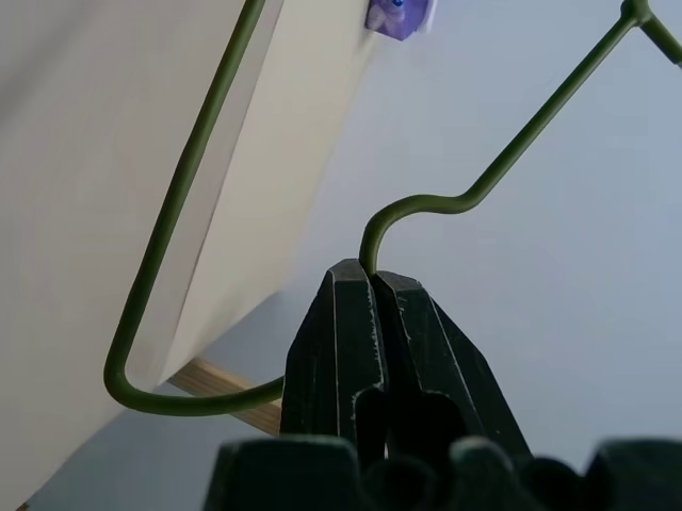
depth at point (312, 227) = 757 millimetres
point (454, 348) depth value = 67 millimetres
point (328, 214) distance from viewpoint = 749 millimetres
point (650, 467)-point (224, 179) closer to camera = point (650, 467)
